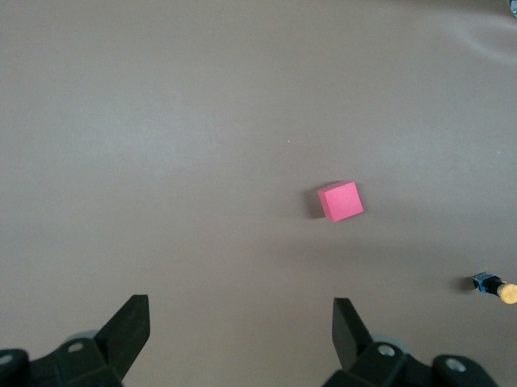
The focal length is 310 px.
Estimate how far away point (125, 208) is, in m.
0.626
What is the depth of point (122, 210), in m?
0.627
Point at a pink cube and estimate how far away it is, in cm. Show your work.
Pixel: (340, 199)
Endpoints: (323, 206), (358, 194)
Span in the image = √((358 − 323)² + (206 − 194)²) = 37 px
True span ≈ 6.8 cm
Distance from the camera = focal length × true span / span in the image = 310 × 6.8 / 37 = 57.0 cm
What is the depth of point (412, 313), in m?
0.664
